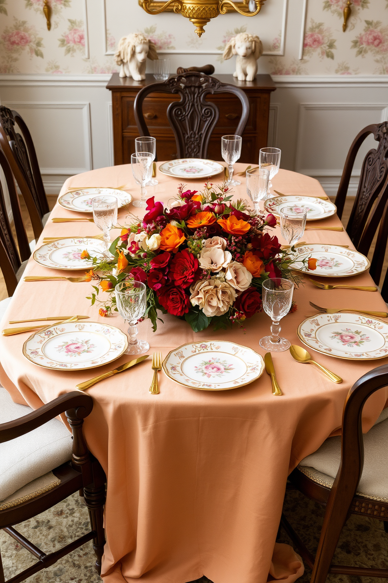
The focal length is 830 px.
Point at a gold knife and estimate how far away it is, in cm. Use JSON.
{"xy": [110, 373], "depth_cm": 200.3}
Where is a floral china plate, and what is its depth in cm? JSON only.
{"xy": [75, 346], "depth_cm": 210.4}
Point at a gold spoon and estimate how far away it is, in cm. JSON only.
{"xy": [307, 358], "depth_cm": 206.0}
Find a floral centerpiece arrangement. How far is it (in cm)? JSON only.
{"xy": [195, 259], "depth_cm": 206.0}
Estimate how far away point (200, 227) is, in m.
2.115
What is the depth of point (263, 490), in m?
2.031
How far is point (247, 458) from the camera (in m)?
2.038
